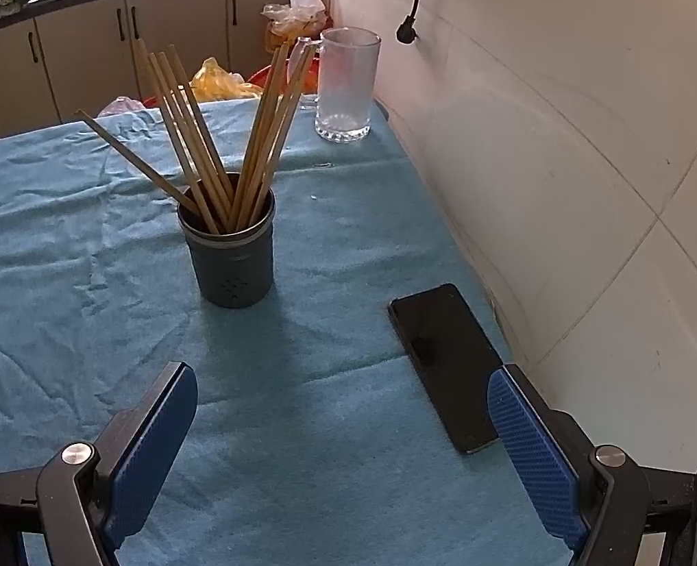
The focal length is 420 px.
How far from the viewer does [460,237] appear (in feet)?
2.248

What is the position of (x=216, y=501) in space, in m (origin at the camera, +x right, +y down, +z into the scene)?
(-0.097, 0.165, 0.274)

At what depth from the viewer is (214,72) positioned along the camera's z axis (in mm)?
841

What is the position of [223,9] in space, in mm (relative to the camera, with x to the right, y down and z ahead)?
(-440, -950, 1197)

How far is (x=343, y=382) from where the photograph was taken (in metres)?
0.352

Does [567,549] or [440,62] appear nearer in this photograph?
[567,549]

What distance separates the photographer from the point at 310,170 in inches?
20.55

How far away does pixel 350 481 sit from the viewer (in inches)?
11.73

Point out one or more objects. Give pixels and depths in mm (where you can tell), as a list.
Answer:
- glass mug [345,83]
- black phone [445,364]: 363 mm

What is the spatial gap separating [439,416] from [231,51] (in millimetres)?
1477

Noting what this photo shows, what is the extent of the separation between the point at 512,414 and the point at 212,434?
0.269m

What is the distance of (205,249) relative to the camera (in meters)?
0.320

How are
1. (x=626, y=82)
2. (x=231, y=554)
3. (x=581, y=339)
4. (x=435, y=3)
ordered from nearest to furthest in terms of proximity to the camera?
1. (x=231, y=554)
2. (x=626, y=82)
3. (x=581, y=339)
4. (x=435, y=3)

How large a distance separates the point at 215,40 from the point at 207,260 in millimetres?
1332

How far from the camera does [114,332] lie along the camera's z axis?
34.9 centimetres

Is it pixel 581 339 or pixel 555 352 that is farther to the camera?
pixel 555 352

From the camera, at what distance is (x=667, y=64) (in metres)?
0.248

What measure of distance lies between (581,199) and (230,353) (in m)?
0.391
